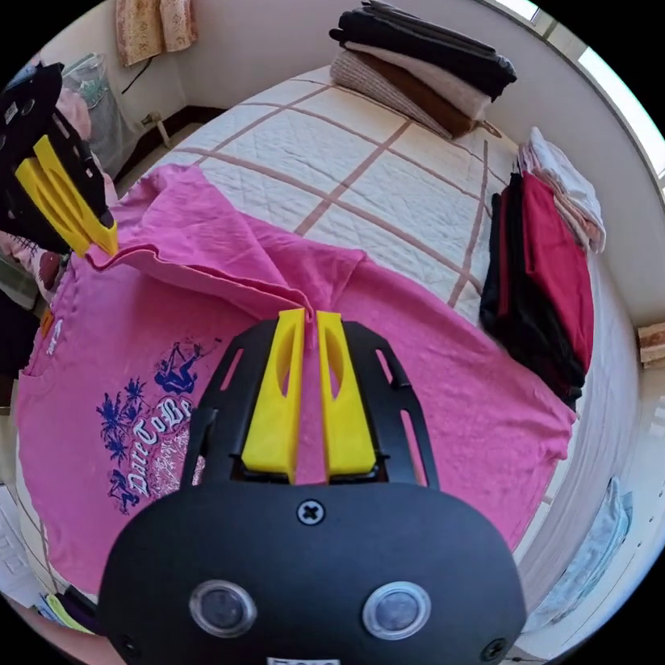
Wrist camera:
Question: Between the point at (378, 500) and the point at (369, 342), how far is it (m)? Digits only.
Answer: 0.068

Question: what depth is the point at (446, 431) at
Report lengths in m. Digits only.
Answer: 0.214

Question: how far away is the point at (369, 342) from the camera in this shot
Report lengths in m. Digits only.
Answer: 0.102

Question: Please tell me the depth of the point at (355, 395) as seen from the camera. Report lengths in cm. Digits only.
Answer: 8.0

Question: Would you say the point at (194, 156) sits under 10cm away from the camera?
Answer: No.

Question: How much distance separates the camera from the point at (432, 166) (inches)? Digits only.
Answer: 12.5

